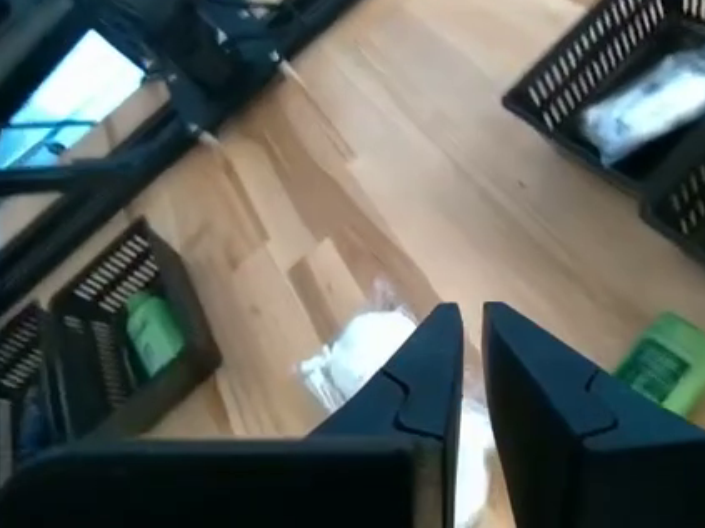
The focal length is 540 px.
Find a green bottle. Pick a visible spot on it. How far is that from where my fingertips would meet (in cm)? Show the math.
Where the fingertips would meet: pixel (479, 320), depth ≈ 10.9 cm
Green bottle: pixel (155, 333), depth ≈ 41.3 cm
Ahead = object depth - fingertip depth = 41.3 - 10.9 = 30.4 cm
Right of the fingertips ≈ -22.0 cm
Down from the fingertips ≈ 6.3 cm
Straight-line distance = √(ahead² + right² + down²) = √(30.4² + (-22.0)² + 6.3²) = 38.1 cm
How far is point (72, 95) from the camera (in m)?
0.747
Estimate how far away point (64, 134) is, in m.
0.702
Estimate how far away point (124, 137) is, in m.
0.625
